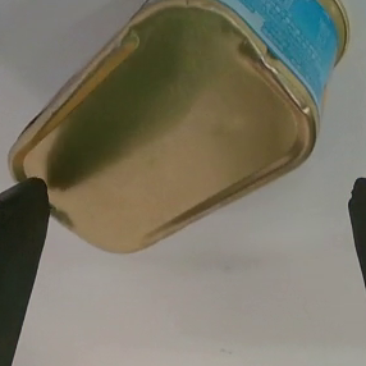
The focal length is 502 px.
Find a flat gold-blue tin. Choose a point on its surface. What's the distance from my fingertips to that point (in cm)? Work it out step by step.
Where the fingertips would meet: at (198, 187), depth ≈ 14.9 cm
Flat gold-blue tin: at (176, 132), depth ≈ 12.5 cm
Ahead = object depth - fingertip depth = 12.5 - 14.9 = -2.4 cm
Right of the fingertips ≈ -0.5 cm
Down from the fingertips ≈ -1.6 cm
Straight-line distance = sqrt(ahead^2 + right^2 + down^2) = sqrt((-2.4)^2 + (-0.5)^2 + (-1.6)^2) = 2.9 cm
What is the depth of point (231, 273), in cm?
23.1
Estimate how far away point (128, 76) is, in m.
0.119
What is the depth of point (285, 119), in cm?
11.3
